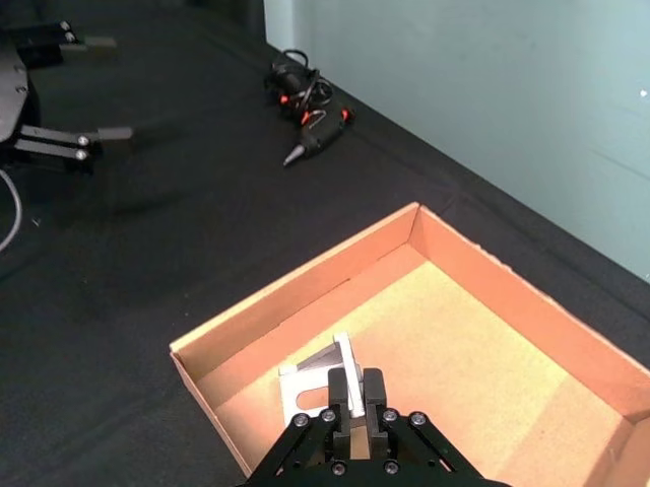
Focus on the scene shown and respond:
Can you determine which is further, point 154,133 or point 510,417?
point 154,133

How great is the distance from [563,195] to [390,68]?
15.72 inches

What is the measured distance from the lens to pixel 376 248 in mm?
299

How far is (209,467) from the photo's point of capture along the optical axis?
0.676ft

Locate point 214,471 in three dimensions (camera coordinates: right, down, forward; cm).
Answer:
(-5.7, 11.8, 20.5)

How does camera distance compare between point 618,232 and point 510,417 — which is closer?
point 510,417

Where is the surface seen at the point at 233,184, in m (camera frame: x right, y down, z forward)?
(-0.083, -0.055, 0.363)

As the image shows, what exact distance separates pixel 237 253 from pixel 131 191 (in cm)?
11.8

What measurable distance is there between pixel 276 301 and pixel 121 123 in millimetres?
292

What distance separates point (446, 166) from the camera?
40.9 cm

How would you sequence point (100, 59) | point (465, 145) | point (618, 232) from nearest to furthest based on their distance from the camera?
point (100, 59) → point (618, 232) → point (465, 145)

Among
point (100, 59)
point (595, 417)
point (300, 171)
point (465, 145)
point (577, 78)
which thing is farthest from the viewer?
point (465, 145)

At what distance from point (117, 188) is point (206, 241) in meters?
0.103

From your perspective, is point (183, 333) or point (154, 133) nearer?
point (183, 333)

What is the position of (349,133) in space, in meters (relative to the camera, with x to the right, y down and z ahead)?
(0.028, -0.122, 0.438)

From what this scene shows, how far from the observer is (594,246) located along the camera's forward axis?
61.8 centimetres

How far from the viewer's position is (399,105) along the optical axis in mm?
808

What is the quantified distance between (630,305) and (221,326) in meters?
0.306

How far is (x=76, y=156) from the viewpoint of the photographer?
0.226 metres

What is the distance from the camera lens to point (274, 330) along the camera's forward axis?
26.2cm

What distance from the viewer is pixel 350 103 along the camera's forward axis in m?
0.482

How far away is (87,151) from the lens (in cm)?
23.1

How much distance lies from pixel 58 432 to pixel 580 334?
12.01 inches
